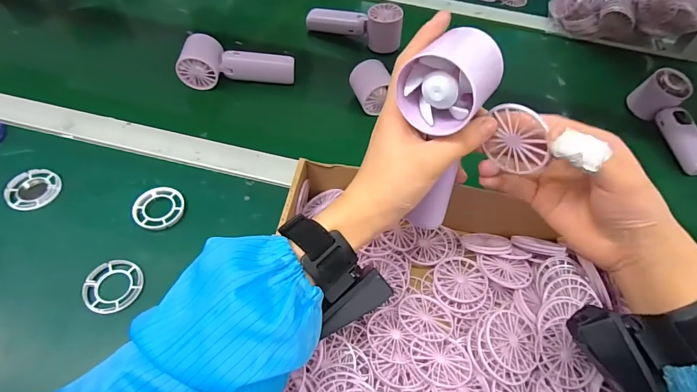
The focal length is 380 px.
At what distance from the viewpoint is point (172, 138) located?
1.546 feet

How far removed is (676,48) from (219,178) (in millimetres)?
784

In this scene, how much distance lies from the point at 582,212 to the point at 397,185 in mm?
140

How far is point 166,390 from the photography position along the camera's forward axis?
0.701ft

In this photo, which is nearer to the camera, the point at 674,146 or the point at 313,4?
the point at 674,146

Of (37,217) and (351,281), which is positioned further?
(37,217)

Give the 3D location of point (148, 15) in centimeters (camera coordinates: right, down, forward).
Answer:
(-41.6, -37.6, 79.2)

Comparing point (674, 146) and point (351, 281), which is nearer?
point (351, 281)

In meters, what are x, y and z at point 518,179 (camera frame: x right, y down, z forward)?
(0.134, -0.013, 0.299)

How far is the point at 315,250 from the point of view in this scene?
0.851 feet

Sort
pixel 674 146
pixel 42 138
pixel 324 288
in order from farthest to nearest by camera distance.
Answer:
1. pixel 674 146
2. pixel 42 138
3. pixel 324 288

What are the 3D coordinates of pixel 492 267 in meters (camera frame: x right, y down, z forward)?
(0.144, 0.072, 0.380)

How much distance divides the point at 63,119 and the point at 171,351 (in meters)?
0.427

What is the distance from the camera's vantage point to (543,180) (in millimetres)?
296

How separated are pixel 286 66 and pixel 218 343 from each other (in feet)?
1.372

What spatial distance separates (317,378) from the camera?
310 mm

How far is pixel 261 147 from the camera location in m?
0.630

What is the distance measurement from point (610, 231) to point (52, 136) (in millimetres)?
589

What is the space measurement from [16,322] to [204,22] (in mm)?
698

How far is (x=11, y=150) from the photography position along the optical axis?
457mm

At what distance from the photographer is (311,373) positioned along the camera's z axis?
1.023ft

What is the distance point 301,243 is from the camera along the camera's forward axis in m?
0.262

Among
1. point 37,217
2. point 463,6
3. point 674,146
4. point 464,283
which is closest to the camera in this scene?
point 464,283
